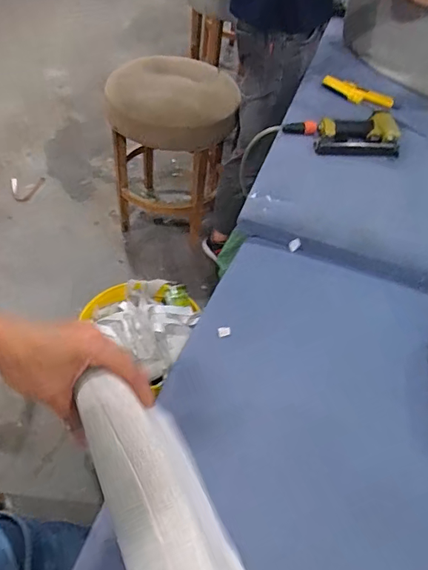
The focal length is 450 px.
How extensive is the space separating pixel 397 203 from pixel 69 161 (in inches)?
63.26

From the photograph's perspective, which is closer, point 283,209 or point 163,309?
point 283,209

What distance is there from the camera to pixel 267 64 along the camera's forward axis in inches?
46.50

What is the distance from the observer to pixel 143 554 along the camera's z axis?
302mm

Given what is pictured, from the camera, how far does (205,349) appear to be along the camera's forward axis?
0.683m

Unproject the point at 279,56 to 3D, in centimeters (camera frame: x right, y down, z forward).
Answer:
(16.9, -58.8, 115.3)

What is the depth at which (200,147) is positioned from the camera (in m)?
1.443

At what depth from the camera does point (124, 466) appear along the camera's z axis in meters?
0.326

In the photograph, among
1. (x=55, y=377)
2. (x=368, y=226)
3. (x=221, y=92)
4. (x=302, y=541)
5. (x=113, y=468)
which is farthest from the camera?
(x=221, y=92)

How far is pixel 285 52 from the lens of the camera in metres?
1.139

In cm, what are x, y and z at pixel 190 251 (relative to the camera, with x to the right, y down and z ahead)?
(-9.2, -13.3, 177.1)

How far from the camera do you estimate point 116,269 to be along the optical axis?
180.5cm

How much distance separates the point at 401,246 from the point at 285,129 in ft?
1.227

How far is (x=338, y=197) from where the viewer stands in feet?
2.872

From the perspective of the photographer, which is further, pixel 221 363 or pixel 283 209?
pixel 283 209

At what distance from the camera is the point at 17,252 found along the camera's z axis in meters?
1.821

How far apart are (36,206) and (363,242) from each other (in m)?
1.552

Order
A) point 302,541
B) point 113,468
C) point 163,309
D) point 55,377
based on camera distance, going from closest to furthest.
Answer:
point 113,468 → point 55,377 → point 302,541 → point 163,309

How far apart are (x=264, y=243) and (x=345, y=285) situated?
17.0 centimetres

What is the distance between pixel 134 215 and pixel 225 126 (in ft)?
2.198

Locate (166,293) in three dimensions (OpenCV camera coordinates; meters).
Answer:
(-0.122, 0.022, 1.158)

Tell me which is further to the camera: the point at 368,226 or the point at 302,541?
the point at 368,226

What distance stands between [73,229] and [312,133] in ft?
4.033
